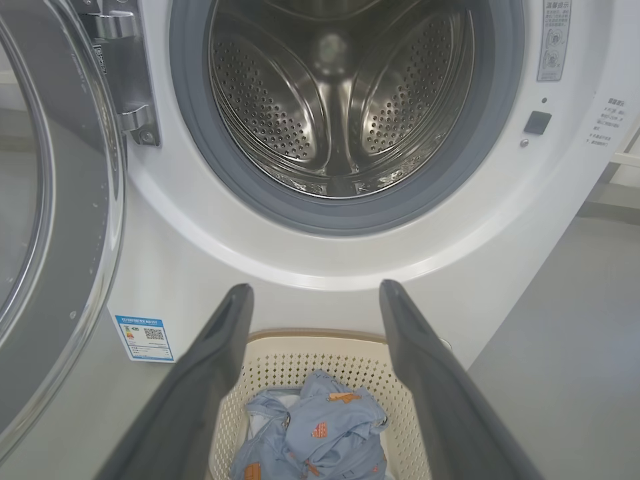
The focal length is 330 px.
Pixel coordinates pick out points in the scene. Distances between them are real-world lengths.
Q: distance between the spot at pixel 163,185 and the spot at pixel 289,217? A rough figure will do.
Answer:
The actual distance between the spot at pixel 163,185 and the spot at pixel 289,217 is close to 14 cm.
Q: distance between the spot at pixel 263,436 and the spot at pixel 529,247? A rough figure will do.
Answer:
The actual distance between the spot at pixel 263,436 and the spot at pixel 529,247 is close to 41 cm.
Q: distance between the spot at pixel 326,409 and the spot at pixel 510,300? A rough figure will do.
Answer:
The actual distance between the spot at pixel 326,409 and the spot at pixel 510,300 is close to 29 cm.
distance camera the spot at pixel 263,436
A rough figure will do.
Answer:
The picture puts the spot at pixel 263,436 at a depth of 43 cm.
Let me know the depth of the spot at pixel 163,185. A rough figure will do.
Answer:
From where the picture was taken, the spot at pixel 163,185 is about 34 cm away.
